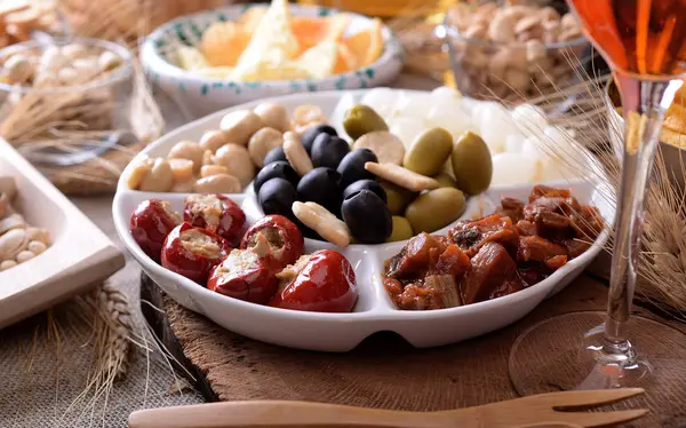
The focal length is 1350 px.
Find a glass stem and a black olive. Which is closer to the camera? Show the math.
Glass stem: pixel (632, 193), depth ≈ 53.4 cm
Black olive: pixel (367, 218), depth ≈ 64.0 cm
Comparison: 53.4 < 64.0
Closer to the camera: glass stem
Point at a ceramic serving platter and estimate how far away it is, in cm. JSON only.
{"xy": [360, 260], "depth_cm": 64.3}
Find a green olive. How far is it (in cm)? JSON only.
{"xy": [471, 164], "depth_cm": 68.6}
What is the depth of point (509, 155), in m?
0.722
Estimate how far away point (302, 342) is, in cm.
60.1
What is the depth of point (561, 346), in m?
0.601
